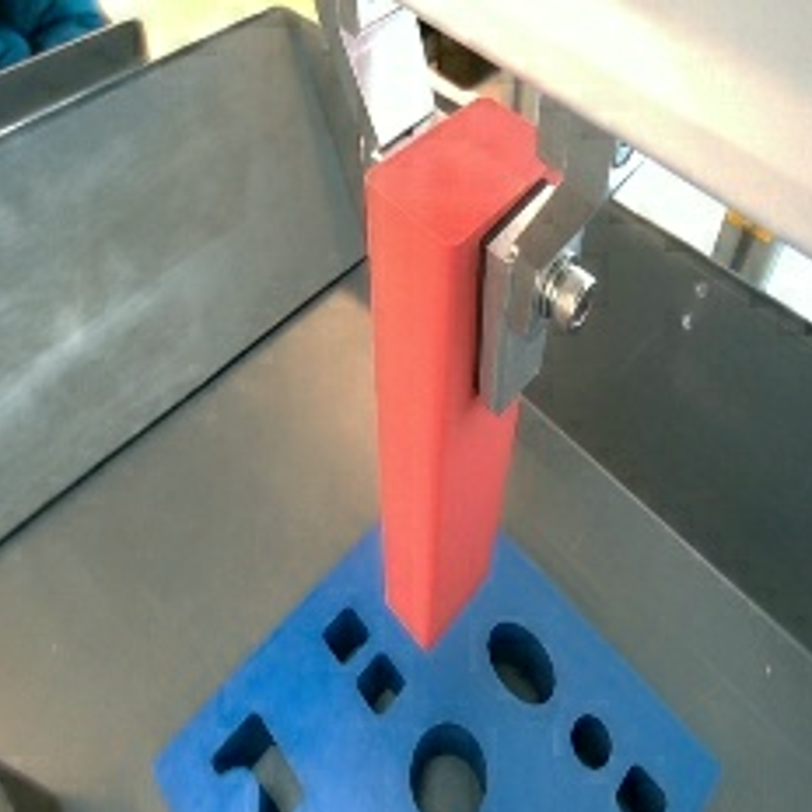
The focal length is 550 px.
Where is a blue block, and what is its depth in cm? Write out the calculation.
Pixel: (547, 754)
Opposite edges: (201, 713), (670, 713)
Apparent size = 670 - 201 = 469 px
Real size ~ 27.4 cm
Depth = focal length * real size / apparent size = 550 * 27.4 / 469 = 32.1 cm
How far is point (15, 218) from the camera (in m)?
0.437
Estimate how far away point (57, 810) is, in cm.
33.3
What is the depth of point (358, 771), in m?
0.303
